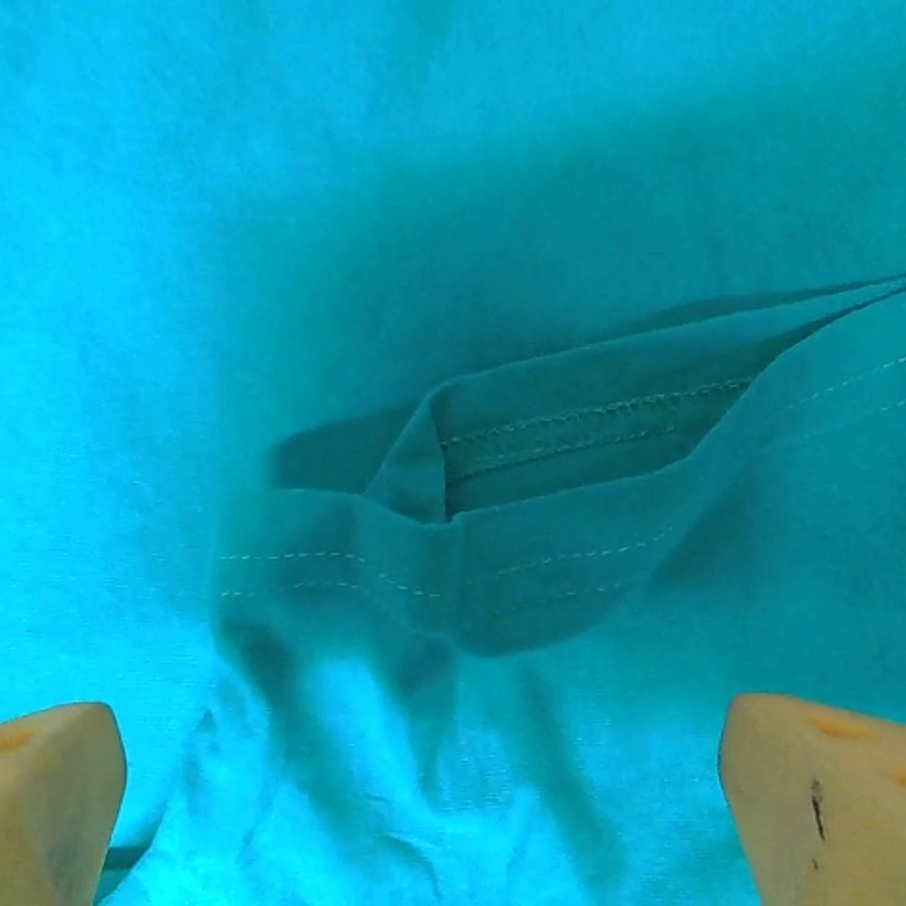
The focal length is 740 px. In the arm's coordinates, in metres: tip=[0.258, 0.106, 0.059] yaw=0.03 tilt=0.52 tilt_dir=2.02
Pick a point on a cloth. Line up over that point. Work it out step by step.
Cloth: pixel (410, 401)
Going straight down, the gripper lands at: (473, 649)
Offset right in the image ≈ -0.011 m
Offset up in the image ≈ 0.046 m
Image right, in the arm's axes = (cos(yaw), sin(yaw)) = (cos(0.03), sin(0.03)) = (1.000, 0.030)
Image up, in the arm's axes = (-sin(yaw), cos(yaw)) = (-0.030, 1.000)
Move = offset right * image right + offset up * image up = -0.011 * (1.000, 0.030) + 0.046 * (-0.030, 1.000) = (-0.012, 0.046) m
New position = tip + move = (0.258, 0.106) + (-0.012, 0.046) = (0.246, 0.152) m
Distance to move = sqrt((-0.012)^2 + 0.046^2) = 0.048 m
Lined up before the move (within 0.02 m)? 0.048 >= 0.02, so no
